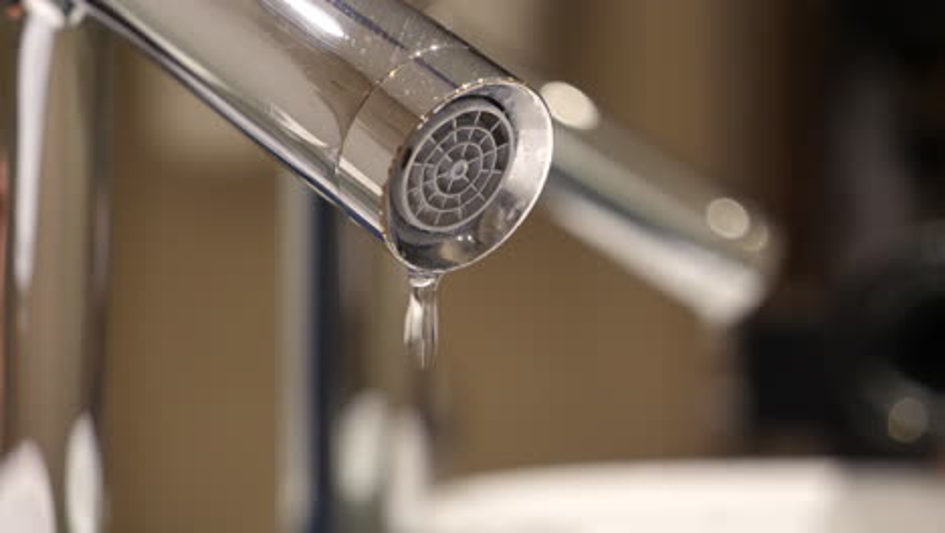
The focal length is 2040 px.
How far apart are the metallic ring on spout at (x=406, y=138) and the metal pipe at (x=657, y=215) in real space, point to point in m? 0.138 meters
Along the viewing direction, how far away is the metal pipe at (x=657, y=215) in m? 0.398 meters
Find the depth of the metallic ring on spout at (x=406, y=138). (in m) 0.268 meters
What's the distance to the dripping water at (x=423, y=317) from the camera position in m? 0.306 meters
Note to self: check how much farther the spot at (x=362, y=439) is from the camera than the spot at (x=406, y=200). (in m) 0.166 meters
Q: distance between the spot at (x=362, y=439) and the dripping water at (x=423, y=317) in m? 0.136 meters
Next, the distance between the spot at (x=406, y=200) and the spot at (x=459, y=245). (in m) 0.010 meters
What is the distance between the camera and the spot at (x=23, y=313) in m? 0.306 meters
